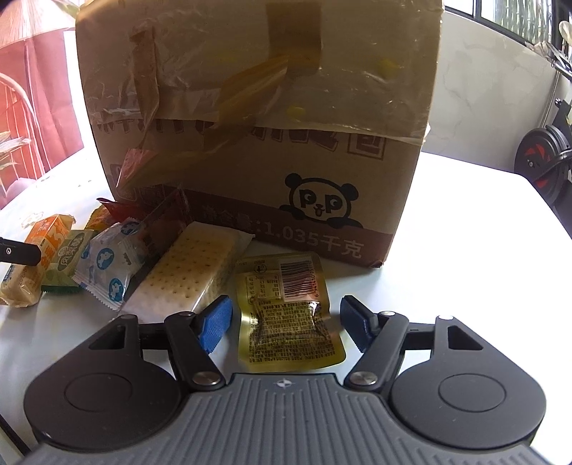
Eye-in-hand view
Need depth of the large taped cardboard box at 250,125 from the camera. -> Approximately 0.144 m
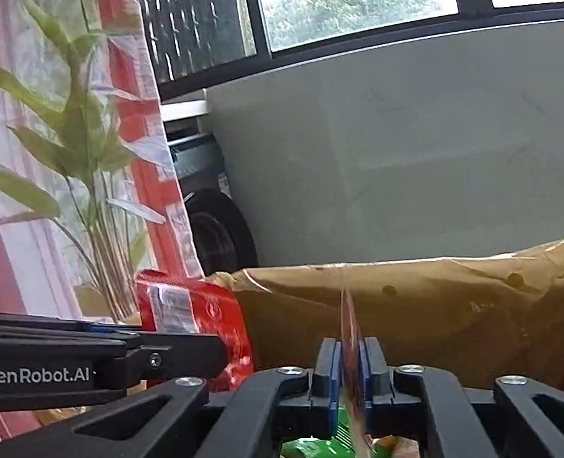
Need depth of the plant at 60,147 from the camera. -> Approximately 0.637 m
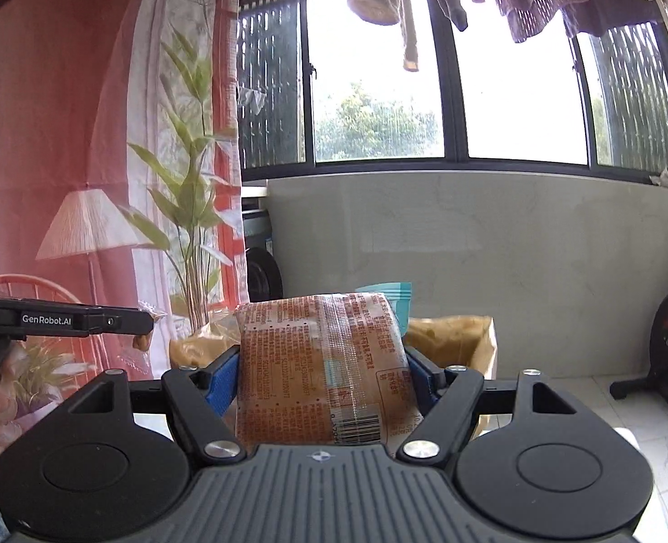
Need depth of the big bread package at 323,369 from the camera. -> Approximately 0.114 m
